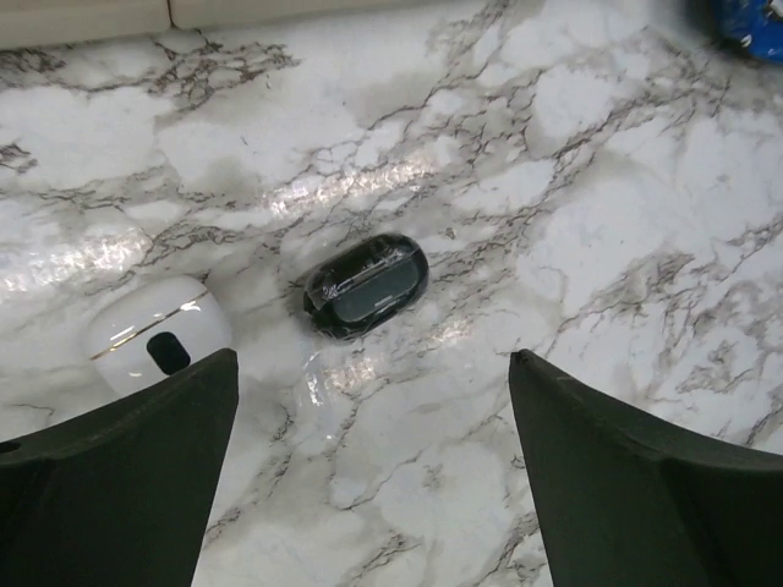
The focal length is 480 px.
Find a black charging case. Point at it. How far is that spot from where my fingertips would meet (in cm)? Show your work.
Where the fingertips would meet: pixel (374, 359), depth ≈ 14.9 cm
Black charging case: pixel (365, 284), depth ≈ 22.7 cm
Ahead = object depth - fingertip depth = 22.7 - 14.9 = 7.8 cm
Right of the fingertips ≈ -0.8 cm
Down from the fingertips ≈ -2.6 cm
Total distance = sqrt(ahead^2 + right^2 + down^2) = sqrt(7.8^2 + (-0.8)^2 + (-2.6)^2) = 8.3 cm
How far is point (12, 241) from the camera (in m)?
0.192
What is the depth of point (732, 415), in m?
0.386
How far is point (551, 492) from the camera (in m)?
0.111
